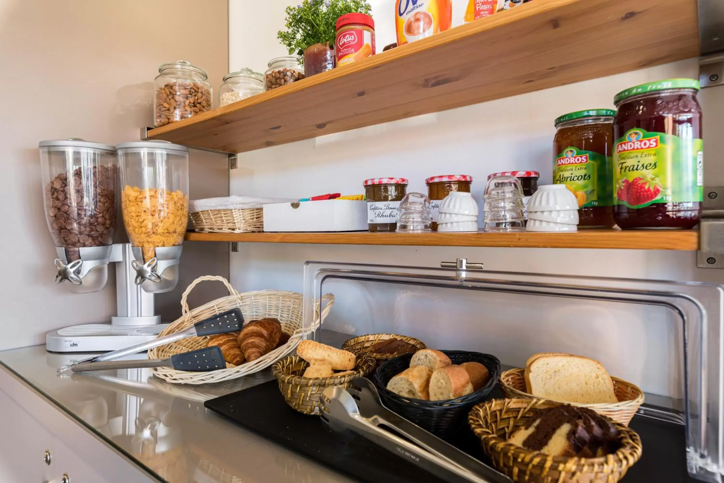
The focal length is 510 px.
> will need to grip the andros strawberry jam jar at 658,155, how wide is it
Use inches. A rough figure will do. Number only.
4
> Not the pixel distance, the real one: how far is the andros strawberry jam jar at 658,155 from the second cereal dispenser at 155,209 (inches)? A rough figure will do. Number only.
33
> What's the real length of the andros strawberry jam jar at 658,155, longest dimension (inches)? A rough figure will do. Number only.
6
